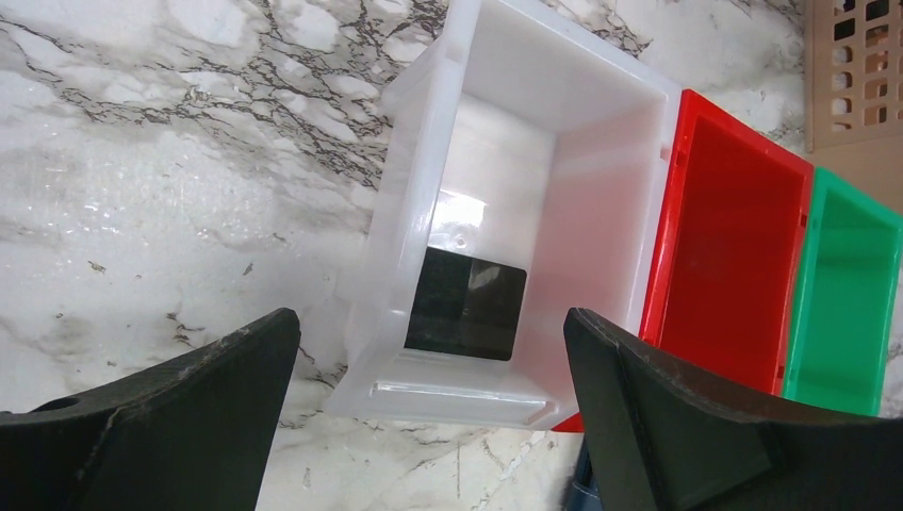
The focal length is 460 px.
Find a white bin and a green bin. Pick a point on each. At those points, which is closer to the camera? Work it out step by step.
White bin: pixel (525, 175), depth: about 26.8 cm
Green bin: pixel (848, 272), depth: about 32.9 cm
Depths: 26.8 < 32.9
Closer to the camera: white bin
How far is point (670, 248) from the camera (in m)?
0.214
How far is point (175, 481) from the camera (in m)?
0.081
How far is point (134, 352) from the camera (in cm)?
18.9
